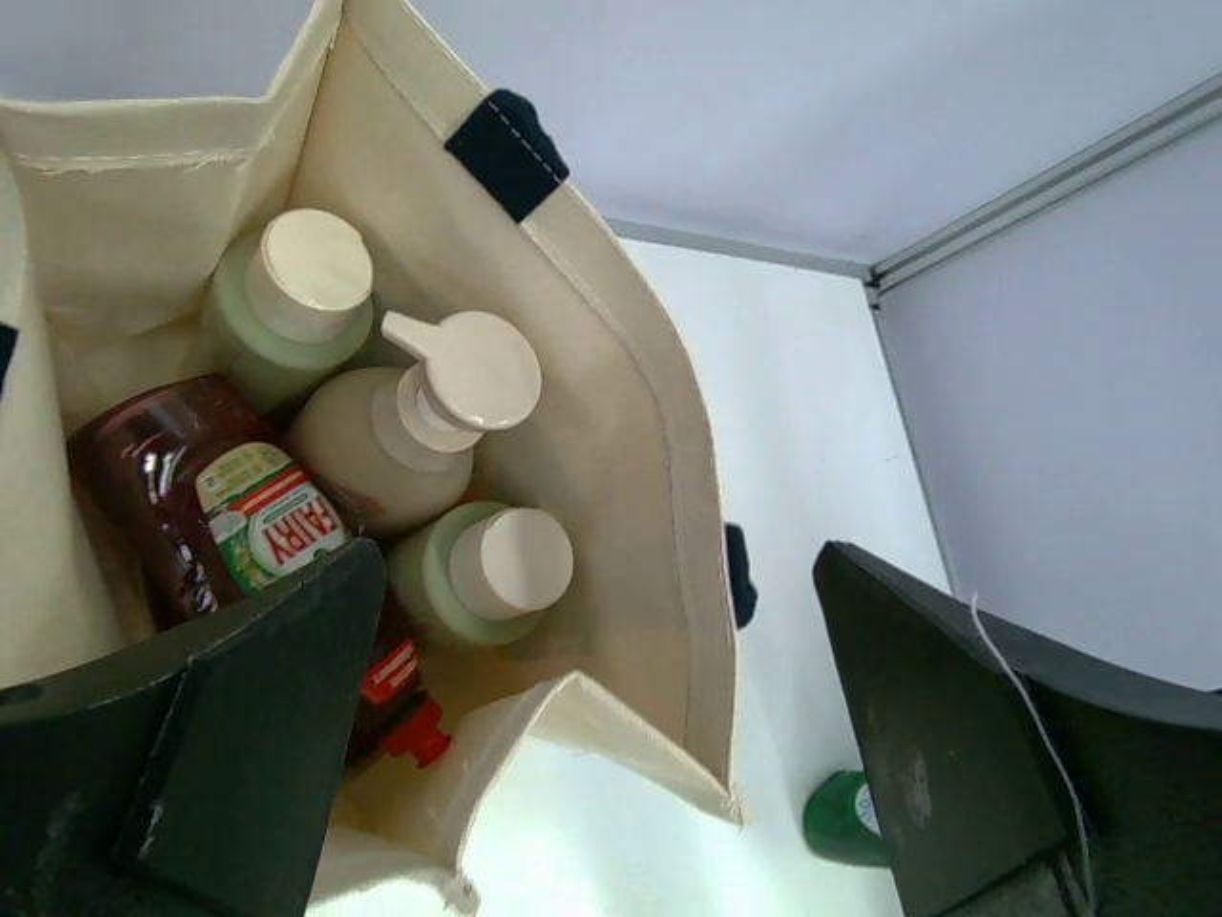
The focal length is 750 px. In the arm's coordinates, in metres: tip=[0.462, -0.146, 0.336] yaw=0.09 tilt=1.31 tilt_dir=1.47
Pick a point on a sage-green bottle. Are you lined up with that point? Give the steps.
Sage-green bottle: at (291, 302)
Spot straight below the gripper: (252, 683)
Offset right in the picture ~ -0.043 m, ignoring height (the point only appears right of the landing spot because of the viewpoint)
Offset up in the picture ~ 0.133 m
Picture right, in the arm's axes = (cos(yaw), sin(yaw)) = (cos(0.09), sin(0.09)) = (0.996, 0.090)
Picture up, in the arm's axes = (-sin(yaw), cos(yaw)) = (-0.090, 0.996)
Move = offset right * picture right + offset up * picture up = -0.043 * (0.996, 0.090) + 0.133 * (-0.090, 0.996) = (-0.055, 0.129) m
Goal = tip + move = (0.462, -0.146) + (-0.055, 0.129) = (0.407, -0.017) m
Distance to move = sqrt((-0.055)**2 + 0.129**2) = 0.140 m
Lined up (within 0.02 m)? 0.140 >= 0.02, so no
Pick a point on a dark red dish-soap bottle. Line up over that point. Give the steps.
Dark red dish-soap bottle: at (203, 509)
Spot straight below the gripper: (252, 683)
Offset right in the picture ~ -0.052 m
Offset up in the picture ~ 0.056 m
Picture right, in the arm's axes = (cos(yaw), sin(yaw)) = (cos(0.09), sin(0.09)) = (0.996, 0.090)
Picture up, in the arm's axes = (-sin(yaw), cos(yaw)) = (-0.090, 0.996)
Move = offset right * picture right + offset up * picture up = -0.052 * (0.996, 0.090) + 0.056 * (-0.090, 0.996) = (-0.057, 0.051) m
Goal = tip + move = (0.462, -0.146) + (-0.057, 0.051) = (0.405, -0.095) m
Distance to move = sqrt((-0.057)**2 + 0.051**2) = 0.076 m
Lined up before the move (within 0.02 m)? 0.076 >= 0.02, so no
